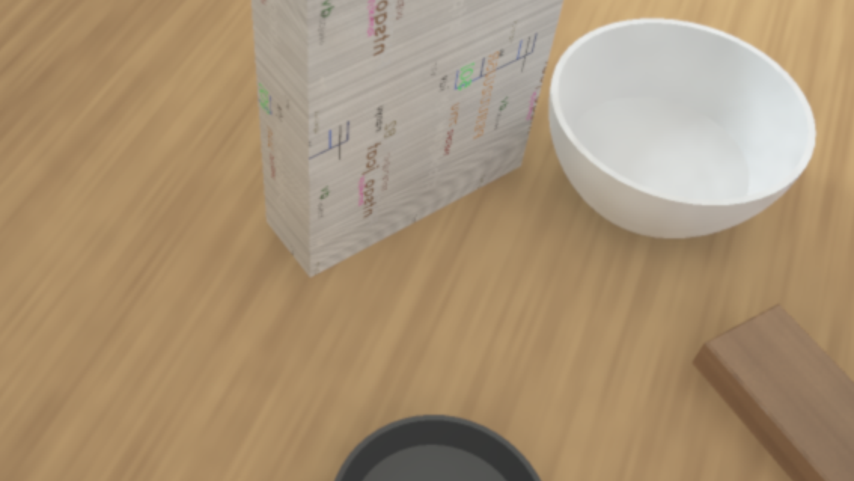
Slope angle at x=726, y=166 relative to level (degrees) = 0
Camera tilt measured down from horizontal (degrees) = 53
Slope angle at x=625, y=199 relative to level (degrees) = 80
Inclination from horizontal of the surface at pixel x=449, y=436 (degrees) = 60
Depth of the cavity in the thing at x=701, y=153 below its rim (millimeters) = 27
